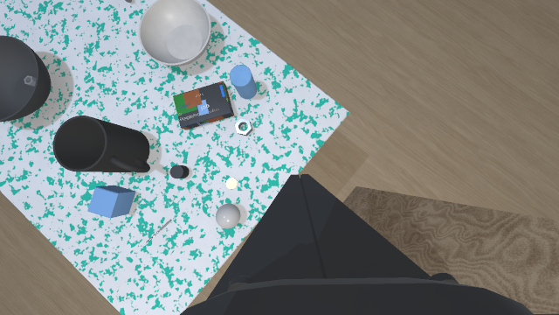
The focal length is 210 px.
end effector lateral offset to the cap at 179,171 = left by 0.179m
the coin at 231,183 lateral position vs fingertips = left by 0.094m
lateral and vertical fingertip move to the box at 203,106 = left by 0.141m and up by 0.010m
finger-to-cylinder gap = 0.250m
jaw alignment to the drill bit = left by 0.220m and down by 0.191m
the box at 203,106 forward offset from the fingertips along the gripper's pointing direction = 0.261m
delta to the ball (gripper frame) = left by 0.090m, down by 0.143m and forward by 0.164m
fingers to the drill bit forward along the gripper's pointing direction = 0.188m
